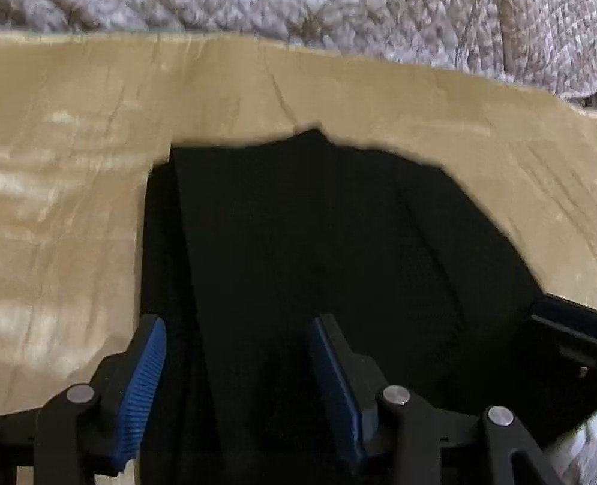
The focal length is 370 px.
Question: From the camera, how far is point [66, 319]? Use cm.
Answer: 14 centimetres

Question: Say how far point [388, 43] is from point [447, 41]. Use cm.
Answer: 13 centimetres

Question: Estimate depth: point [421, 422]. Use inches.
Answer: 3 inches

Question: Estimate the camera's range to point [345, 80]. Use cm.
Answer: 38 centimetres

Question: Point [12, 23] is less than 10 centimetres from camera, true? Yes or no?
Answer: no

